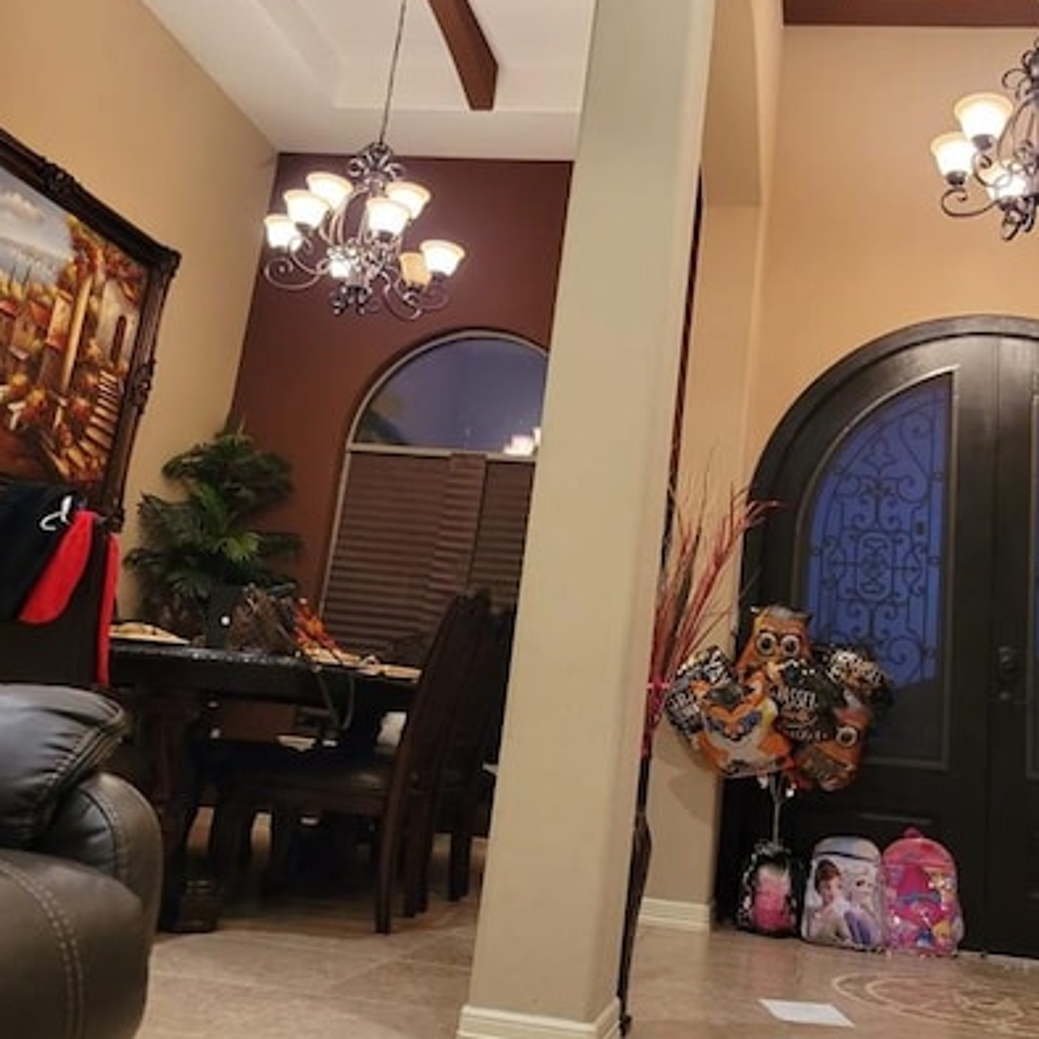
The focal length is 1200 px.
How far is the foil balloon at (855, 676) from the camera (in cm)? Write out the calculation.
Endpoints: (830, 647), (888, 705)
Real size ≈ 31.2 cm
Size in pixels = √((888 − 830)² + (705 − 647)²) = 82 px
Distance = focal length × real size / size in pixels = 1200 × 31.2 / 82 = 456.6 cm
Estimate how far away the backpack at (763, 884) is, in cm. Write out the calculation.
Endpoints: (767, 842), (767, 936)
Real size ≈ 35.0 cm
Size in pixels = 936 − 842 = 94 px
Distance = focal length × real size / size in pixels = 1200 × 35.0 / 94 = 446.8 cm
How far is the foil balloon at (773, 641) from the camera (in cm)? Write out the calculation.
Endpoints: (739, 651), (810, 651)
Real size ≈ 27.4 cm
Size in pixels = 810 − 739 = 71 px
Distance = focal length × real size / size in pixels = 1200 × 27.4 / 71 = 463.1 cm
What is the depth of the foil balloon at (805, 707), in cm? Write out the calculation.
Endpoints: (809, 660), (809, 744)
Real size ≈ 30.5 cm
Size in pixels = 744 − 660 = 84 px
Distance = focal length × real size / size in pixels = 1200 × 30.5 / 84 = 435.7 cm
